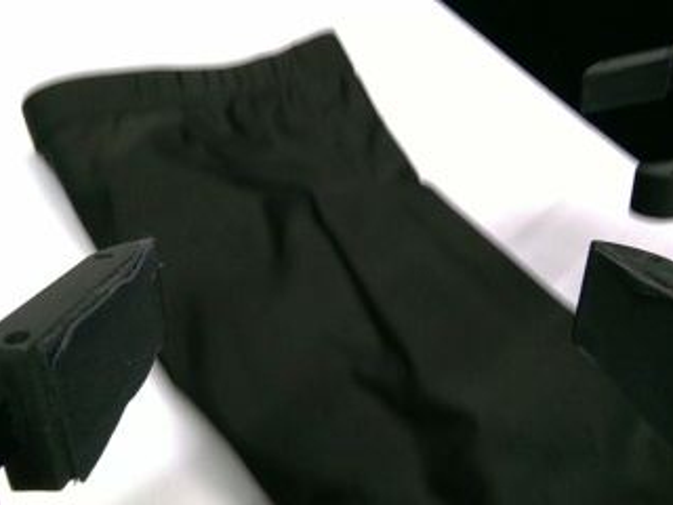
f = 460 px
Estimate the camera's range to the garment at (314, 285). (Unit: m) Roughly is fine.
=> It's about 0.22 m away.
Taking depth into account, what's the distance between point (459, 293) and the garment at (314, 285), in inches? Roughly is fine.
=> Somewhere around 3 in.
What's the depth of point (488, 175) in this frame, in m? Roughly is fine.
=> It's roughly 0.34 m from the lens.
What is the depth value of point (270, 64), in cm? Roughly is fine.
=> It's about 27 cm away.
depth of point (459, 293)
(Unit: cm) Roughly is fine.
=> About 25 cm.
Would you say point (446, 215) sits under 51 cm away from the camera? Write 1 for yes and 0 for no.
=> 1
